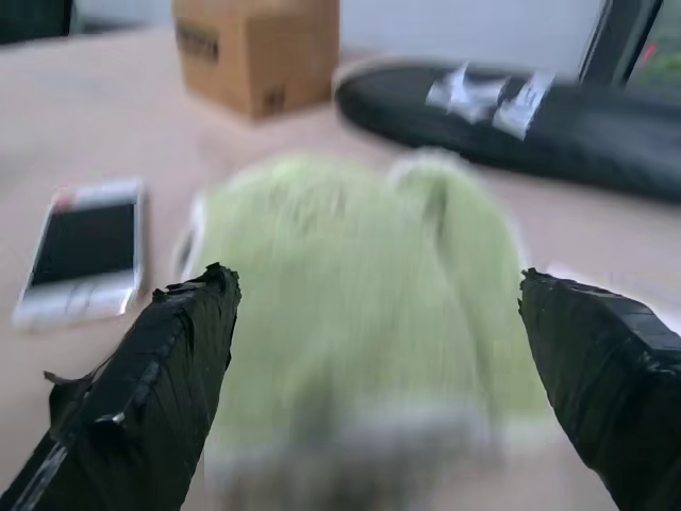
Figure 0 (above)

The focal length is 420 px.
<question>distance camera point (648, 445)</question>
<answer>About 6.1 cm</answer>
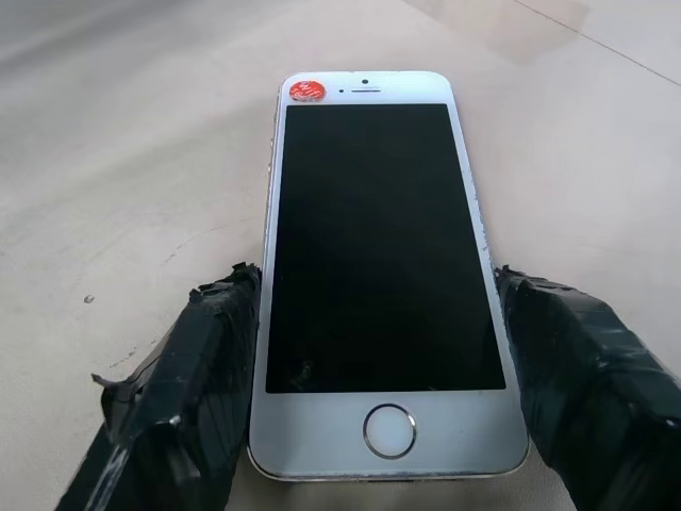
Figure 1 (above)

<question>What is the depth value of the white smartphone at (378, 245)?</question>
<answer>About 10.6 cm</answer>
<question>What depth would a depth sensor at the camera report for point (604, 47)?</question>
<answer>About 15.4 cm</answer>
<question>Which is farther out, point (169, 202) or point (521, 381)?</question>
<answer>Point (169, 202)</answer>
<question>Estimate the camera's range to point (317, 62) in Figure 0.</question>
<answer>About 39.8 cm</answer>
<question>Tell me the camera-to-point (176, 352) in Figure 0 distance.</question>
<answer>About 6.6 cm</answer>
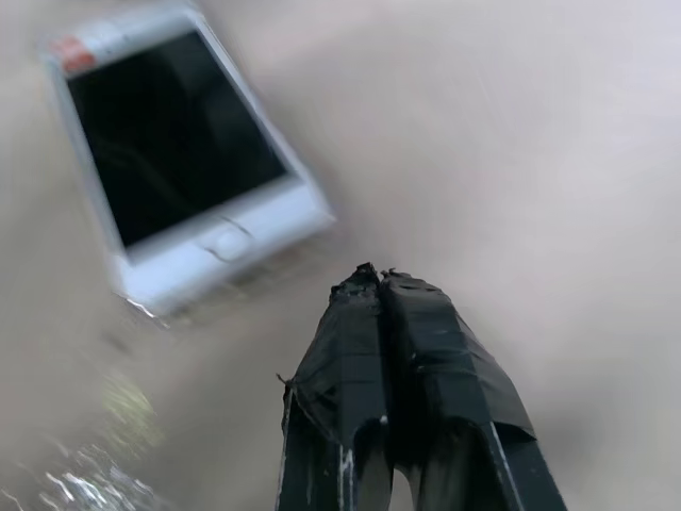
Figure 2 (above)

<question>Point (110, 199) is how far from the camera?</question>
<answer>About 12.2 cm</answer>
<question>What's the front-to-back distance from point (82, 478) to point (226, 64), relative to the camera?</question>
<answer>About 5.0 cm</answer>
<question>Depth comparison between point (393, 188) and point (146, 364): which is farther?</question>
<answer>Point (393, 188)</answer>
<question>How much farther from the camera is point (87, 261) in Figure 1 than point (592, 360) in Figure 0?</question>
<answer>3.5 cm</answer>
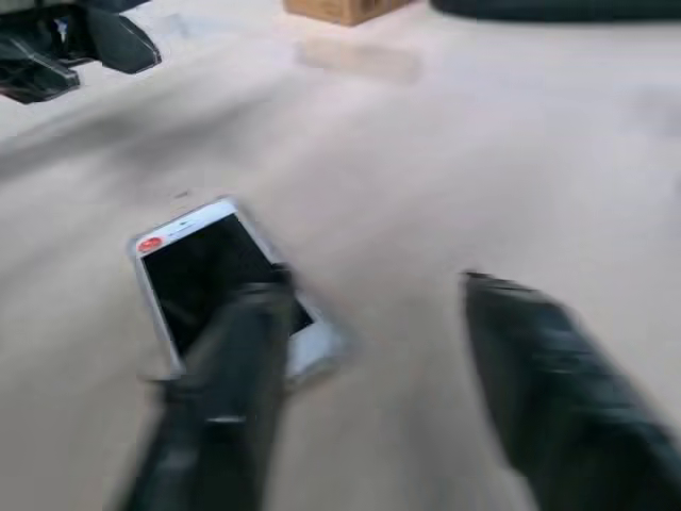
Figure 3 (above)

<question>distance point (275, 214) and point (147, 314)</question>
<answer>About 7.7 cm</answer>
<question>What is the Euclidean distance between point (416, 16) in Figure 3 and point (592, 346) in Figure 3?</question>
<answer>About 41.5 cm</answer>
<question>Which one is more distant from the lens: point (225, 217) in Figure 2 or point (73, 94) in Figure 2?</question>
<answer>Point (73, 94) in Figure 2</answer>
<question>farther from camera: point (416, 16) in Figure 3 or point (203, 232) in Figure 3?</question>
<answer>Point (416, 16) in Figure 3</answer>
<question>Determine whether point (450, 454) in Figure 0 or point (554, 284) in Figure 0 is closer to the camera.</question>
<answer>Point (554, 284) in Figure 0</answer>
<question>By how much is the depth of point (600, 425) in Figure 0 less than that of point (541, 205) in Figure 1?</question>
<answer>4.6 cm</answer>
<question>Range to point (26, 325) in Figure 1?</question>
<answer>About 9.8 cm</answer>
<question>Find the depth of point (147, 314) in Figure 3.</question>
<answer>About 18.2 cm</answer>
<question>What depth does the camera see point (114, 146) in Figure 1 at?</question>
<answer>About 12.8 cm</answer>
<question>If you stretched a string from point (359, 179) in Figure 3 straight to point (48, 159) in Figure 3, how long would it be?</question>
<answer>About 24.9 cm</answer>
